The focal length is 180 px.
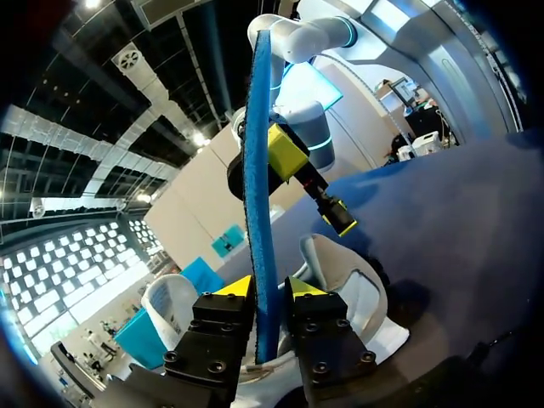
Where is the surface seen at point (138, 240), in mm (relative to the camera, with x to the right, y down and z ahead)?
(-5034, 1217, 5477)

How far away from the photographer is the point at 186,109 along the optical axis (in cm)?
459.2

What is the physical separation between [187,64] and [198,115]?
216.8 centimetres

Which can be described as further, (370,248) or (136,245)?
(136,245)

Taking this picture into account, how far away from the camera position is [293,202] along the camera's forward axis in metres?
2.183

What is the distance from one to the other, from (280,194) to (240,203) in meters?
0.504

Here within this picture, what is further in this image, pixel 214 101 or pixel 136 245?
pixel 136 245

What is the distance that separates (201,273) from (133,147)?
568.7cm

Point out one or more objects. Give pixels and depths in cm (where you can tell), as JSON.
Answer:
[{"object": "insole", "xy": [259, 170]}, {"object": "shoe", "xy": [340, 280], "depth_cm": 10.7}]

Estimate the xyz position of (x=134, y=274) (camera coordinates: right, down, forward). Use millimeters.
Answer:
(-5177, 2510, 5081)

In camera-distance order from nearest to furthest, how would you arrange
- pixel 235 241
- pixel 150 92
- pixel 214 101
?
pixel 235 241
pixel 150 92
pixel 214 101

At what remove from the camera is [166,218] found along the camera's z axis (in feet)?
7.500

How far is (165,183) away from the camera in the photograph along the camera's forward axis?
6014 millimetres

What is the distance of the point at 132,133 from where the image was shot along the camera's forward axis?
3.488 m

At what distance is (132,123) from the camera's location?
128.02 inches

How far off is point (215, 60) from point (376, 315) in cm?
531.9

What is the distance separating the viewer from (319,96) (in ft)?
5.018

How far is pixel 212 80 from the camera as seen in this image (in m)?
4.099
